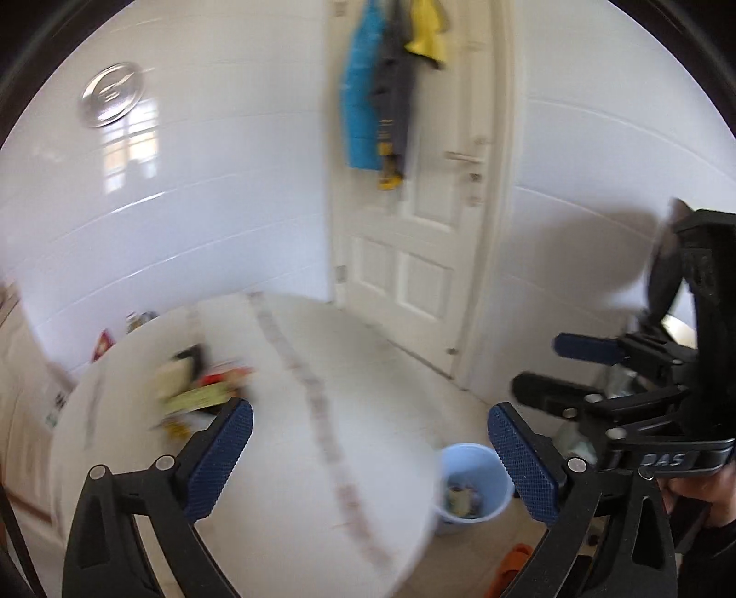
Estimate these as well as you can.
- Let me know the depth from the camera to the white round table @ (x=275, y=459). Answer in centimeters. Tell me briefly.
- It's about 21.9 cm away.
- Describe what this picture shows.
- A gripper is held over a large pale table with a small pile of colorful items on it, in a white-walled room with clothes hanging on a door and a light blue bin on the floor.
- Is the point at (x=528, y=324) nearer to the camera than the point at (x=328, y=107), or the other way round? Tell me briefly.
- The point at (x=528, y=324) is closer.
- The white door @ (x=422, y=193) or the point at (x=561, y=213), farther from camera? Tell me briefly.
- The white door @ (x=422, y=193) is further.
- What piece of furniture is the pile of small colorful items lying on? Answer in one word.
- Table
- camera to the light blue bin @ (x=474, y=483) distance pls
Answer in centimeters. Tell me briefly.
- Estimated at 74.3 cm.
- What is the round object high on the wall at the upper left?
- a shiny silver disc
